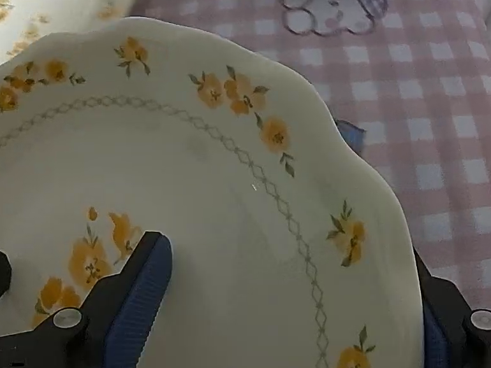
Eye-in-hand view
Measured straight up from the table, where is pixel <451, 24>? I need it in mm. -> 0 mm
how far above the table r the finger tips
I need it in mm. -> 34 mm
